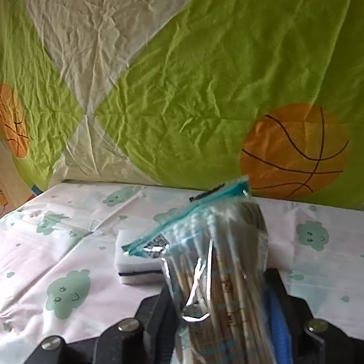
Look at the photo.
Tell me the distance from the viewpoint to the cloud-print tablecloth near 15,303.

21.2 cm.

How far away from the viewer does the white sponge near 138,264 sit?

23.6 cm.

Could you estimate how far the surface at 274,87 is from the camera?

29.7 cm.

